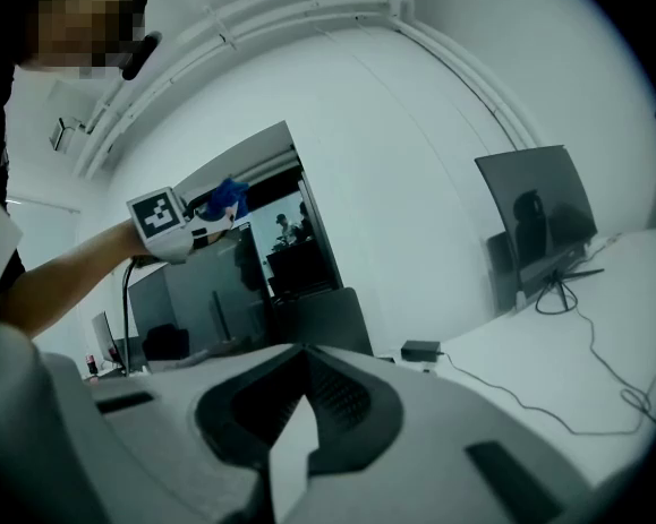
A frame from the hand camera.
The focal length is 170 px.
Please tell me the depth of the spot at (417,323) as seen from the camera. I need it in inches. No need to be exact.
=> 21 in
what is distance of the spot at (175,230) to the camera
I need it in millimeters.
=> 155 mm
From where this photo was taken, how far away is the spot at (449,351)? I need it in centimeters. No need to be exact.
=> 40 cm
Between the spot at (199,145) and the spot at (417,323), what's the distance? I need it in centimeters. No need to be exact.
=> 132 cm
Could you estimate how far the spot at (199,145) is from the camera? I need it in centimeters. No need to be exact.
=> 69 cm
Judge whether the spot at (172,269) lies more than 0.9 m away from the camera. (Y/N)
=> N
